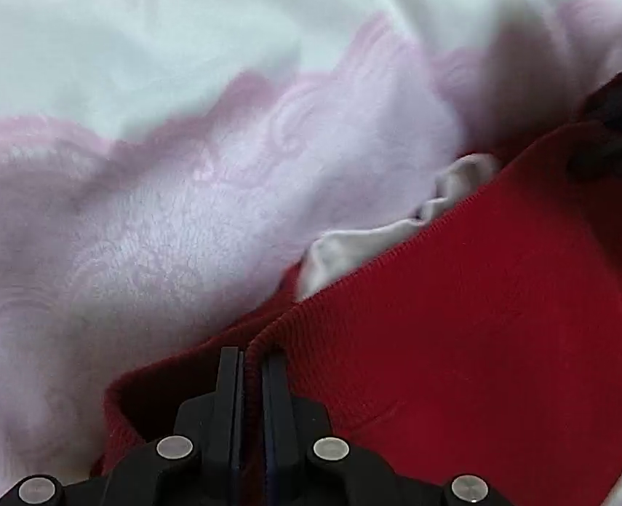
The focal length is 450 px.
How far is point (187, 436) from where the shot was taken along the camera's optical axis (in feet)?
0.265

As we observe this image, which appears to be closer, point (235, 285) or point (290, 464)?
point (290, 464)

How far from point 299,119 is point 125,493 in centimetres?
12.6

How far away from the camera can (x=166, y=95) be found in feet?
0.411

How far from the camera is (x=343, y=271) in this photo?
16.3cm

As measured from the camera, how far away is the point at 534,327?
153mm

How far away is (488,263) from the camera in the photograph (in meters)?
0.152

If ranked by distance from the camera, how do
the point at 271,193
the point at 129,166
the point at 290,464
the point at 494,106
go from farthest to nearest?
the point at 494,106 → the point at 271,193 → the point at 129,166 → the point at 290,464

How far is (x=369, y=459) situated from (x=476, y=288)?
0.089 m

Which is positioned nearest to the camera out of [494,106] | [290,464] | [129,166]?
[290,464]

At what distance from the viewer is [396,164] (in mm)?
171

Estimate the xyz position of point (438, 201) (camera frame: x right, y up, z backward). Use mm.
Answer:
(53, 21, -181)

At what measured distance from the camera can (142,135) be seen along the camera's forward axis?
4.80 inches

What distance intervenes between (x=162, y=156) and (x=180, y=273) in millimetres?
39

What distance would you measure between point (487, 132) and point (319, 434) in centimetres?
16.1

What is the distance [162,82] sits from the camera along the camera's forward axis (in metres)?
0.125

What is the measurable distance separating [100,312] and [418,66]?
0.152 m

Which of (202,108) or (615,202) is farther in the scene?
(615,202)

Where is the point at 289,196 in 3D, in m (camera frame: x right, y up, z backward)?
(-0.007, 0.019, -0.153)

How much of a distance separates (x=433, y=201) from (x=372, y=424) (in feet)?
0.312

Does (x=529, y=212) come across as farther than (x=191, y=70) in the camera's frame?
Yes

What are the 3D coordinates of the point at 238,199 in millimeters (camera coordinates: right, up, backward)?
(-24, 18, -146)

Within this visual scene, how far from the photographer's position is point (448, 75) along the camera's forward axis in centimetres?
17.5
